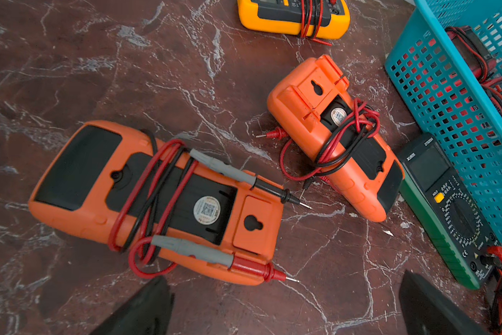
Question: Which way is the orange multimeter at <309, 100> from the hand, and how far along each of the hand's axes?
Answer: right 0.022 m, up 0.021 m, forward 0.163 m

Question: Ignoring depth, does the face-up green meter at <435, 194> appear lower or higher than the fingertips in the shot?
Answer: higher

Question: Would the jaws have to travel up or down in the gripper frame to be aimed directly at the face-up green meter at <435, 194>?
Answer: down

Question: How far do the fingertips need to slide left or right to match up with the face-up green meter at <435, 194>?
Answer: right 0.182 m

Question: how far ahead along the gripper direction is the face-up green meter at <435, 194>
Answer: 0.175 m

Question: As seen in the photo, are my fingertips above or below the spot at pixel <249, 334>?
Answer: above

